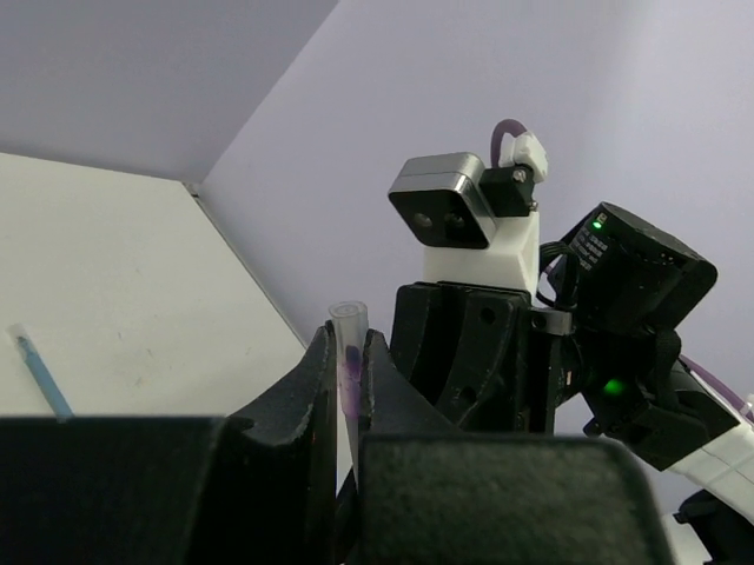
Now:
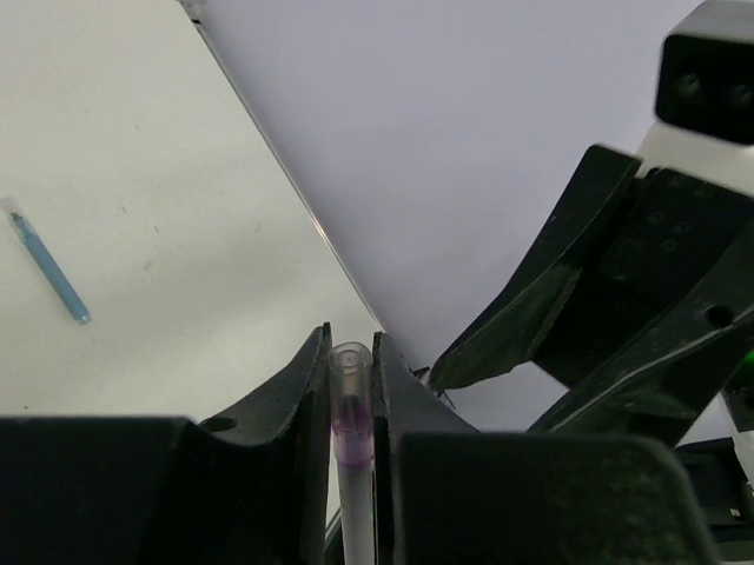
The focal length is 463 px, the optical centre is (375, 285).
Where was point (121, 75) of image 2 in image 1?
[128, 234]
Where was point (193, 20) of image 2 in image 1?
[193, 195]
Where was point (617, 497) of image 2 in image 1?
on the gripper
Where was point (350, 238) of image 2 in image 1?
hidden
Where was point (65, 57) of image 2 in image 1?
[82, 223]
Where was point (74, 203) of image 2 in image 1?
[76, 329]
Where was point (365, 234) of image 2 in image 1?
hidden
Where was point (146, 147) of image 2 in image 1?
[145, 287]
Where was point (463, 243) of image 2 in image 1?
hidden
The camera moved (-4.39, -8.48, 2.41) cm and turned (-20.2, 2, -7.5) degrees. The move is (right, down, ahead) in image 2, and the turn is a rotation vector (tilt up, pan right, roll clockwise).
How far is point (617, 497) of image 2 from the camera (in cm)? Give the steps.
Match in image 1: it moves with the camera, so can't triangulate
Estimated depth ≈ 3.1 cm
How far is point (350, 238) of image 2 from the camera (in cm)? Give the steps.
Match in image 1: hidden, so can't triangulate
Estimated depth ≈ 77.9 cm
